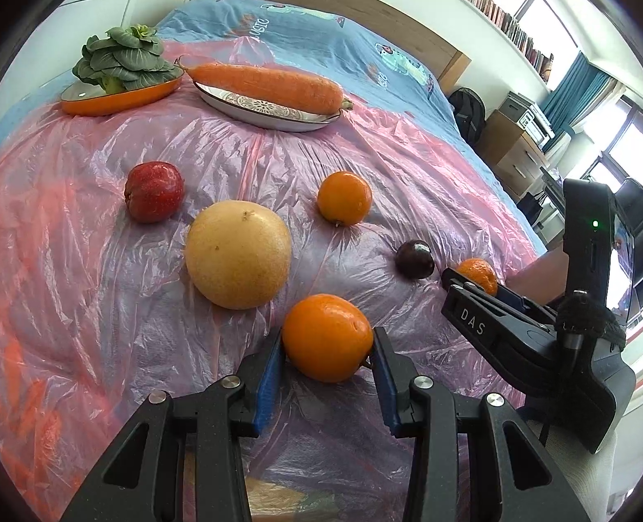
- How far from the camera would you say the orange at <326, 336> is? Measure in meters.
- 0.096 m
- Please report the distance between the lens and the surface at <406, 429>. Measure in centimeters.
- 6.2 cm
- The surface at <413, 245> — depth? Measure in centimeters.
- 16.6 cm
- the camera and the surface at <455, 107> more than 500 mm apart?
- Yes
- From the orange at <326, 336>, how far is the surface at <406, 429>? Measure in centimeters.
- 4.7 cm
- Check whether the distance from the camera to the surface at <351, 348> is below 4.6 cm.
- No
